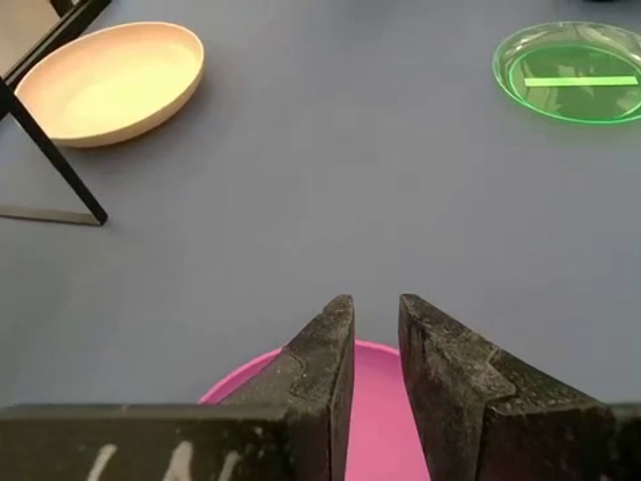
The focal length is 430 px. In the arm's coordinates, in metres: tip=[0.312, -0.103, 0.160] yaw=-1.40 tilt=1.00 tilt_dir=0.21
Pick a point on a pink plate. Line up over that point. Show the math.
Pink plate: pixel (385, 453)
Where the gripper would land: (373, 457)
Gap right in the image ≈ 0.006 m
Gap up in the image ≈ 0.001 m
Image right, in the arm's axes = (cos(yaw), sin(yaw)) = (cos(-1.40), sin(-1.40)) = (0.170, -0.985)
Image up, in the arm's axes = (-sin(yaw), cos(yaw)) = (0.985, 0.170)
Move = gap right · image right + gap up · image up = 0.006 · (0.170, -0.985) + 0.001 · (0.985, 0.170) = (0.002, -0.006) m
Goal = tip + move = (0.312, -0.103) + (0.002, -0.006) = (0.314, -0.109) m
Distance to move = √(0.002² + (-0.006)²) = 0.006 m
Lined up before the move (within 0.02 m)? 0.006 < 0.02, so yes
